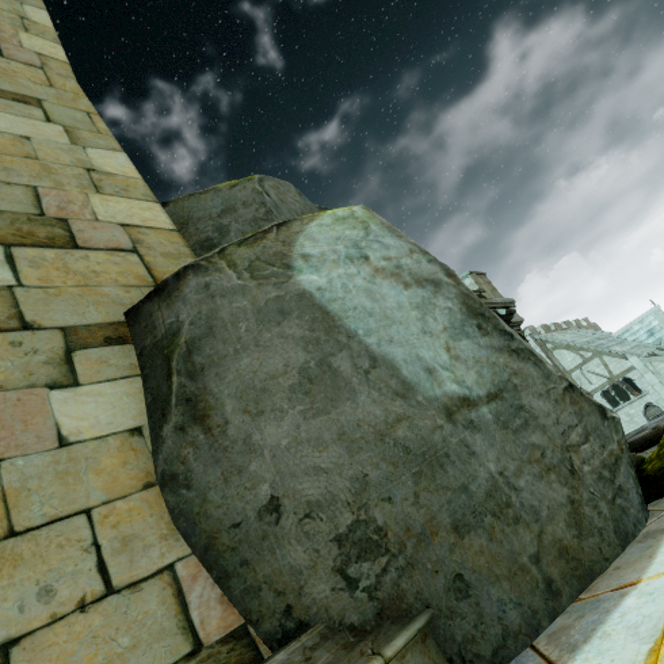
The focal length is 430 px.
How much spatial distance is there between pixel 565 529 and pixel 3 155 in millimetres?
4104

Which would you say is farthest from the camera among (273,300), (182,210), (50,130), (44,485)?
(182,210)

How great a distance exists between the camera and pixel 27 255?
2.49 m

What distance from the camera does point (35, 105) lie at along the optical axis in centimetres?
360

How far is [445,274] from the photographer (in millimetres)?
2621

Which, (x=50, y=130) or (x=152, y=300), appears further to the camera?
(x=50, y=130)

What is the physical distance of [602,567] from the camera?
82.2 inches

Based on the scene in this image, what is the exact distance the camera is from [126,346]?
7.86ft

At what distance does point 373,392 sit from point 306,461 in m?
0.47

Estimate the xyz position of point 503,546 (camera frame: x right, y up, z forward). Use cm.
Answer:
(79, -98, 198)

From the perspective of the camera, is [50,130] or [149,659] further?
[50,130]

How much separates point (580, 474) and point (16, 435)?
2.69 metres

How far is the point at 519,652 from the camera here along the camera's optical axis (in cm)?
180

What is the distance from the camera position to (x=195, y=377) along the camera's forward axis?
2159 mm

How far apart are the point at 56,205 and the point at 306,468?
7.92 feet

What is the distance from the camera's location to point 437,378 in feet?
7.45

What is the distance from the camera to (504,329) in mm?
2506

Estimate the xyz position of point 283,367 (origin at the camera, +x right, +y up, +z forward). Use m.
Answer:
(-0.24, -0.18, 2.21)

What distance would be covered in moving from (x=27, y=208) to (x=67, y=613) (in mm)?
2351

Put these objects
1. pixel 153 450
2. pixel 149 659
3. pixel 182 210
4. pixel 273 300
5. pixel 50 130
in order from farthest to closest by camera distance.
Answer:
1. pixel 182 210
2. pixel 50 130
3. pixel 273 300
4. pixel 153 450
5. pixel 149 659

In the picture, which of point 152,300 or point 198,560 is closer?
point 198,560

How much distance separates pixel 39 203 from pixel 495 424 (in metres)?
3.08

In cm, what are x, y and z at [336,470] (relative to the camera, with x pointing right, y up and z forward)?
(2, -64, 202)
